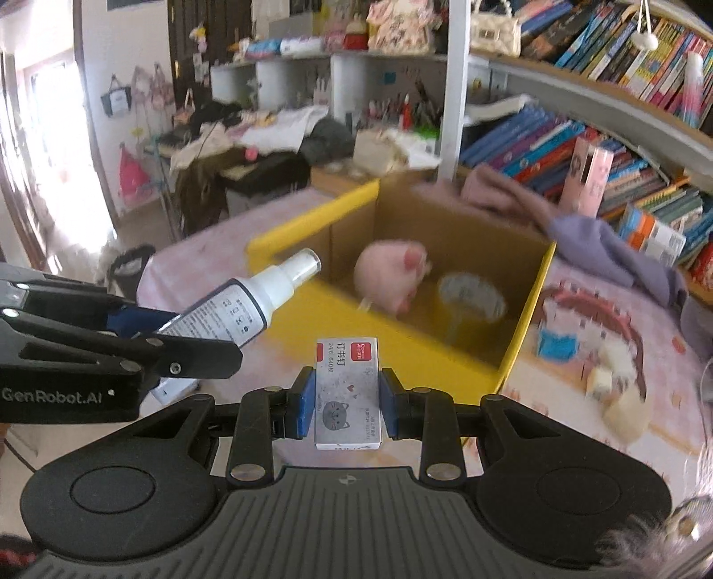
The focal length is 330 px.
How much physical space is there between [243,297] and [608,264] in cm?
57.5

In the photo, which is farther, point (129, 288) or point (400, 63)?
point (129, 288)

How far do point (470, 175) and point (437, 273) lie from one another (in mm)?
278

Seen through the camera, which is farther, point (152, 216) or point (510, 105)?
point (152, 216)

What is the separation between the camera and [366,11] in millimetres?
642

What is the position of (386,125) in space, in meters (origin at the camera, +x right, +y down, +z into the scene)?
(0.119, -0.492, 0.866)

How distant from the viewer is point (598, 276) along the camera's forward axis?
45.5cm

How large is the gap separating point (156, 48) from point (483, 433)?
112.19 inches

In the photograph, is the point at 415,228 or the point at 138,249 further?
the point at 138,249

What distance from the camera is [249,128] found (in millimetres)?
813

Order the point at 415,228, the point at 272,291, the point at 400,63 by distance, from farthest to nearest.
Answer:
the point at 400,63, the point at 415,228, the point at 272,291

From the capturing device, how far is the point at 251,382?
0.315 metres

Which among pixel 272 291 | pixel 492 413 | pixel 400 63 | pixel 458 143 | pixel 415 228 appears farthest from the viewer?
pixel 400 63

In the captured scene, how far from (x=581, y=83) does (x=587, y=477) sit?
689 millimetres

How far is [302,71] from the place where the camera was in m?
1.107

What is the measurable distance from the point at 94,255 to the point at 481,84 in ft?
8.049

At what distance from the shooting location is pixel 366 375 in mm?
138

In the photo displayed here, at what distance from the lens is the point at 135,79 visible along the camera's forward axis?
168.5cm

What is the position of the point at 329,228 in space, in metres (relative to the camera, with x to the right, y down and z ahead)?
(-0.018, -0.076, 0.365)

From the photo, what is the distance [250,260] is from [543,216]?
482 millimetres

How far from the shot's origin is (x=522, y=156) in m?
0.606

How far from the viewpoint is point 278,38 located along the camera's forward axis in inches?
41.15

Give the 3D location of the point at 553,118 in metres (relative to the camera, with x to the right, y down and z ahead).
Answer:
(0.433, -0.368, 0.515)
